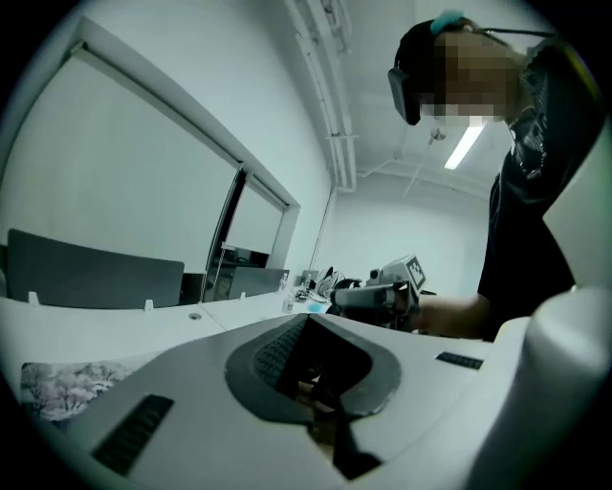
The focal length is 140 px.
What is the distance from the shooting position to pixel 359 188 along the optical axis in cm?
276.5

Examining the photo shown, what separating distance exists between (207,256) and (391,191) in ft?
10.458

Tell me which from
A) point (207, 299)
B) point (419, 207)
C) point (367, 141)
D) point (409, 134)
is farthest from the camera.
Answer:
point (419, 207)

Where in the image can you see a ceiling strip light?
(465, 144)

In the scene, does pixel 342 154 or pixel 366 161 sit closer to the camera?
pixel 342 154

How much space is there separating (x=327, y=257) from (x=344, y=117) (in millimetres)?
2203

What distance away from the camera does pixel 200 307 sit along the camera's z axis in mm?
678

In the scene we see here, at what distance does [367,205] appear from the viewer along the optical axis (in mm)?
2672

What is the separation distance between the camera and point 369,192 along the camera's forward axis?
8.864ft

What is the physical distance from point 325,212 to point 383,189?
1353 mm

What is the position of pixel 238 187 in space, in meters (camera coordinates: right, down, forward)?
(-0.475, -0.414, 0.927)

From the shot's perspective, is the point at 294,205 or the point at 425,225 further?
the point at 425,225

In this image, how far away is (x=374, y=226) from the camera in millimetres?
2581

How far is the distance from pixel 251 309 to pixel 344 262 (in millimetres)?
2024

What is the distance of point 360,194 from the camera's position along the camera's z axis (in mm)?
2742

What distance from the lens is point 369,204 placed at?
2668mm

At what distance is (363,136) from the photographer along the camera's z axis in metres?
1.945

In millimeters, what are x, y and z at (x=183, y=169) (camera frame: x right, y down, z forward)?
(-559, -346, 496)
